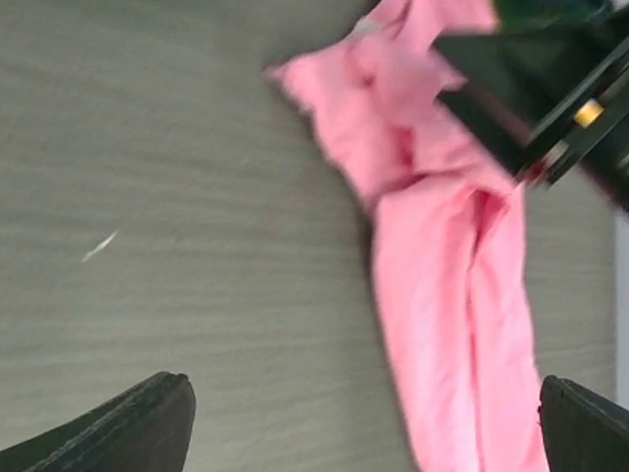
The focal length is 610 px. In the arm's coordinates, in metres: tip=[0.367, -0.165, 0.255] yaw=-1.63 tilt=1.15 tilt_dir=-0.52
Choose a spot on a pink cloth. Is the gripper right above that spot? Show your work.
Pink cloth: pixel (446, 212)
Going straight down, the gripper lands at: (48, 368)
Error right in the image ≈ 0.306 m
Error up in the image ≈ 0.131 m
Image right, in the arm's axes = (cos(yaw), sin(yaw)) = (cos(-1.63), sin(-1.63)) = (-0.059, -0.998)
Image up, in the arm's axes = (-sin(yaw), cos(yaw)) = (0.998, -0.059)
Move = error right × image right + error up × image up = 0.306 × (-0.059, -0.998) + 0.131 × (0.998, -0.059) = (0.113, -0.313) m
New position = tip + move = (0.367, -0.165) + (0.113, -0.313) = (0.480, -0.478) m
Length of the move = √(0.113² + (-0.313)²) = 0.333 m
Lined up (within 0.02 m)? 0.333 ≥ 0.02, so no
